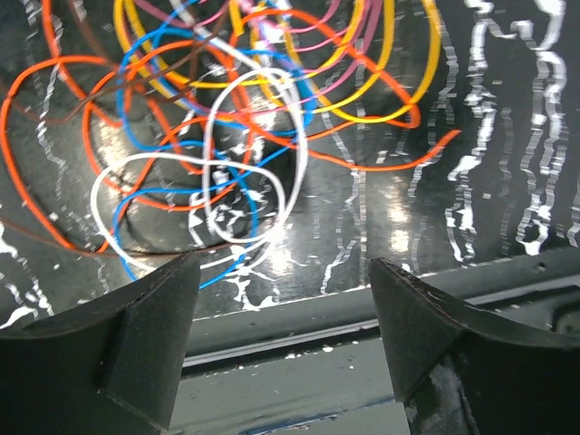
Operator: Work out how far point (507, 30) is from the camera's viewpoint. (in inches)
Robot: 8.3 inches
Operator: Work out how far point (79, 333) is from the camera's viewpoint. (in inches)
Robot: 2.6 inches
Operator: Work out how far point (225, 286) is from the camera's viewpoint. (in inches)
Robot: 8.9 inches
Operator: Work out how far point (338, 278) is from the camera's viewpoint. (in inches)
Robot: 9.5 inches
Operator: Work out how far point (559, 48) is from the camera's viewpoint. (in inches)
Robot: 8.8 inches
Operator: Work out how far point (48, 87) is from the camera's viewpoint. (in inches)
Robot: 6.8 inches
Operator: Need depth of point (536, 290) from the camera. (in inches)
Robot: 11.5 inches
